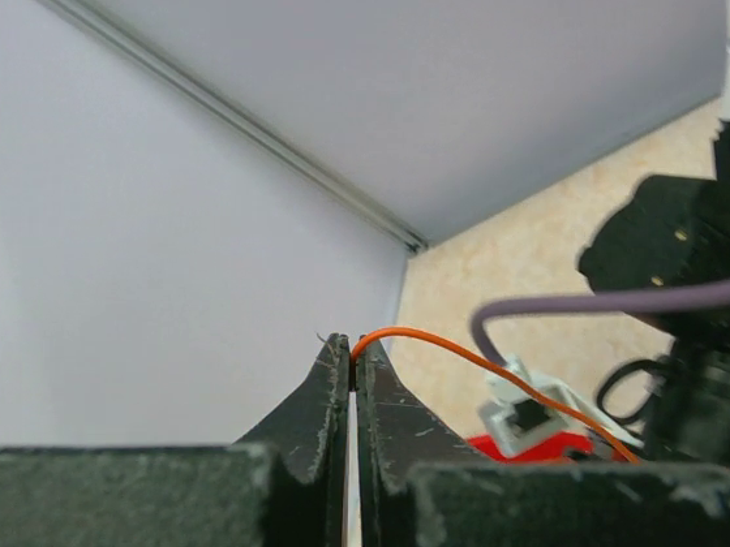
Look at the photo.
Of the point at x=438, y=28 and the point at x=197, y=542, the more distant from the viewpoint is the point at x=438, y=28.
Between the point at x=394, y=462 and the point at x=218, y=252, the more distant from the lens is the point at x=218, y=252.
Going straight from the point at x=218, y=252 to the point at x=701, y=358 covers 685 mm.
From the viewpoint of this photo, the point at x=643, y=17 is 677 mm away.
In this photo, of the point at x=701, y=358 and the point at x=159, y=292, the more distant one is the point at x=159, y=292.
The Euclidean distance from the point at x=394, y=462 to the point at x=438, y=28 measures 762 mm.
